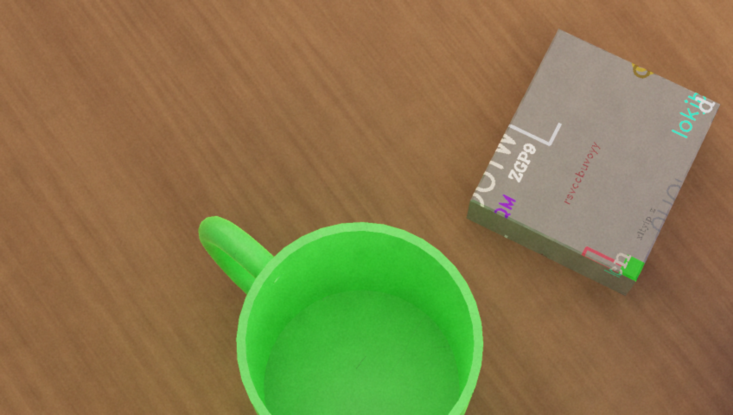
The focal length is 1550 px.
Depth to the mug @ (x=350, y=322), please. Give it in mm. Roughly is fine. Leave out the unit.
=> 610
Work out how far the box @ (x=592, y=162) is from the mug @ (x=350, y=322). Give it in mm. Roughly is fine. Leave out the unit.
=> 114
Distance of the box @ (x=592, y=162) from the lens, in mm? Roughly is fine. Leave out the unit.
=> 603
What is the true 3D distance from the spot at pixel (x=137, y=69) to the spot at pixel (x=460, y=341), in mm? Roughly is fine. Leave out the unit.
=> 184
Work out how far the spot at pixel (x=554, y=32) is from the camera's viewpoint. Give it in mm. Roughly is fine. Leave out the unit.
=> 648
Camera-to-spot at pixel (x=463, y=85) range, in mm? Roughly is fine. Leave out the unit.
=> 641
